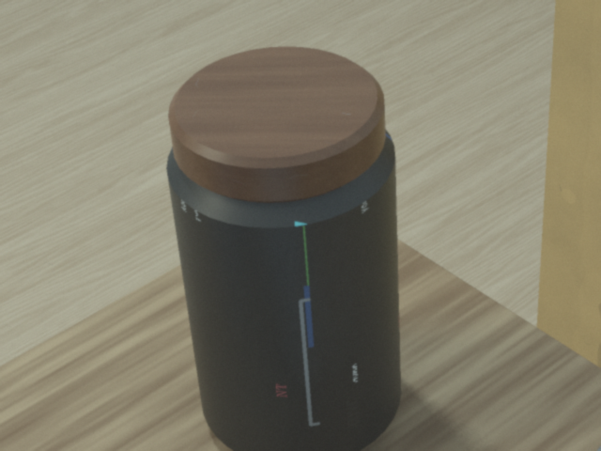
The distance between the lens and the jar at (288, 248) is 0.38 metres.
The camera sees the spot at pixel (206, 241) at a depth of 0.39 metres.
The scene depth at the spot at pixel (253, 34) is 2.48 metres.
Comparing how far the spot at pixel (106, 19) and the spot at pixel (315, 148) are from the camera, the nearer is the spot at pixel (315, 148).
The distance from the camera to the spot at pixel (163, 214) comes out to 2.07 metres.
A straight line from the jar at (288, 248) to the spot at pixel (163, 214) would be 1.70 metres long.
The distance between the lens and the spot at pixel (397, 394) is 0.45 metres.
The distance from the camera to the spot at pixel (237, 38) comes out to 2.47 metres.
